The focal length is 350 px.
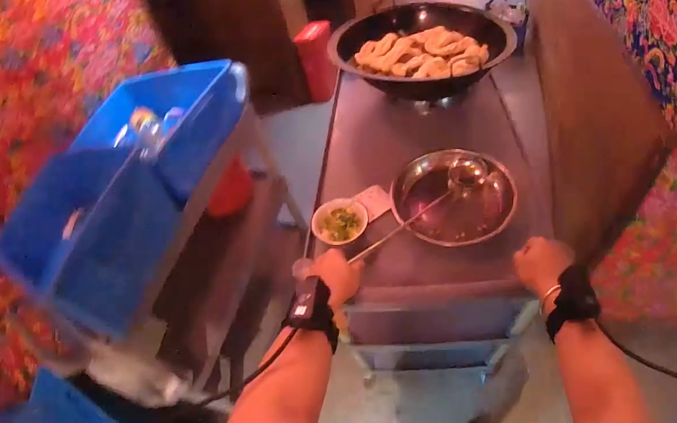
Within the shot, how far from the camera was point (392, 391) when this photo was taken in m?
1.230

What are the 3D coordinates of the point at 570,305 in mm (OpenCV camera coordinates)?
(274, 114, 343)

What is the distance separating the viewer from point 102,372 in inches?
24.17

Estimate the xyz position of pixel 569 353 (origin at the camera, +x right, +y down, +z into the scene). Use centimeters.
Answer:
(25.5, 16.1, 30.9)

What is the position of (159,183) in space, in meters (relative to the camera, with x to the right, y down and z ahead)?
(-0.406, -0.061, 0.724)

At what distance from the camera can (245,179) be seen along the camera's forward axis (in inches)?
46.83

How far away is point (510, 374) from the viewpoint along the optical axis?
117.3 cm

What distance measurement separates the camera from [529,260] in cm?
44.3

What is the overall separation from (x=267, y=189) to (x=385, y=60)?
0.644 meters

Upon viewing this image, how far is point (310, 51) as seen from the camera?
6.953 feet

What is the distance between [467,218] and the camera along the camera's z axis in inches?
27.56

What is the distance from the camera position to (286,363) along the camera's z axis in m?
0.325

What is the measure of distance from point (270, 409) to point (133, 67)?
137.6 cm

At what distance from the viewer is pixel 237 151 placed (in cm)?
114.5
